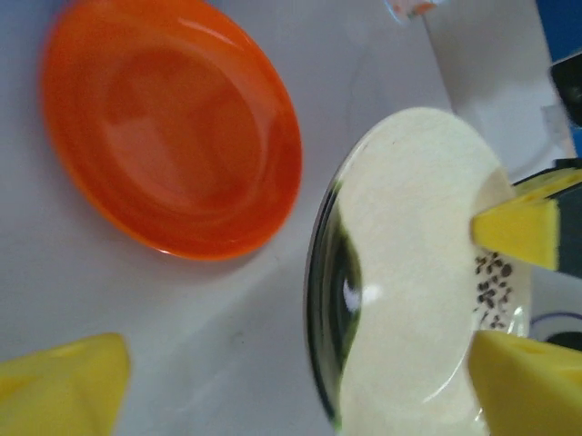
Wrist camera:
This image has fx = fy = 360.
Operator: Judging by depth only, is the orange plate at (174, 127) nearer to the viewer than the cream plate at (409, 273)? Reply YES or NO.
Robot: NO
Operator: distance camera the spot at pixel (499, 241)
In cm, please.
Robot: 17.9 centimeters
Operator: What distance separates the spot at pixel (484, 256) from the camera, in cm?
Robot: 18.9 centimeters
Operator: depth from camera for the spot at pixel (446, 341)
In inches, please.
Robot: 6.7 inches
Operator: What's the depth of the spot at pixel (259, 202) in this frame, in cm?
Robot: 22.3 centimeters
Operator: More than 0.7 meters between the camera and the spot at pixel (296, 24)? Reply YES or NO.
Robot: NO
